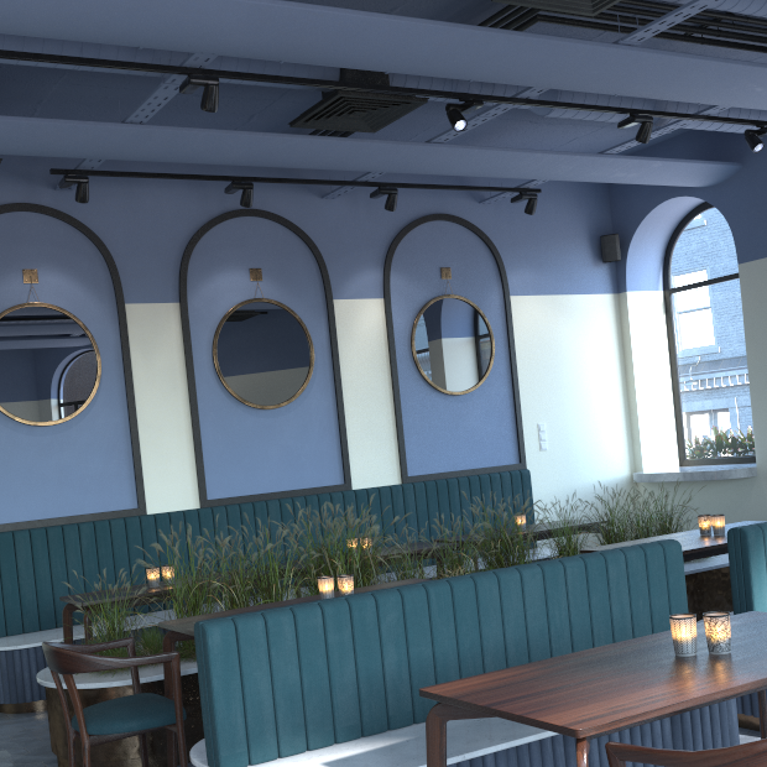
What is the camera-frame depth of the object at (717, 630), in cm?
329.9
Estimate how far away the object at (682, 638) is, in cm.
332.0
